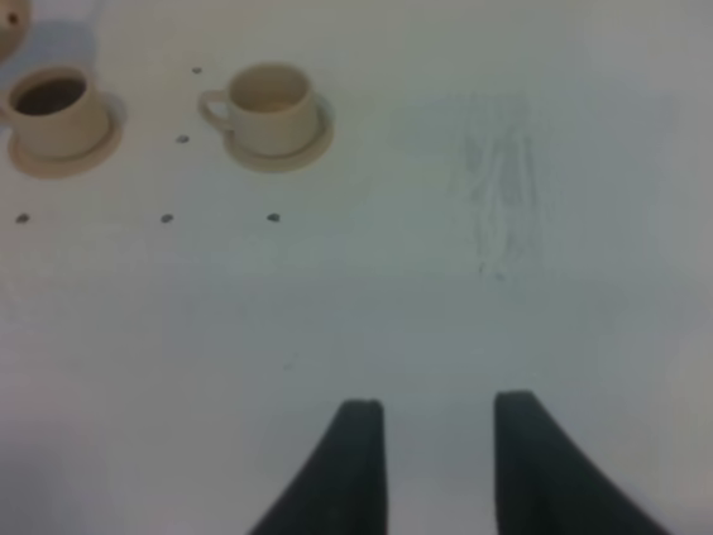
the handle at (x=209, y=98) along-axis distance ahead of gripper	409 millimeters
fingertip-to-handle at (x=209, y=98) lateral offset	132 millimeters to the left
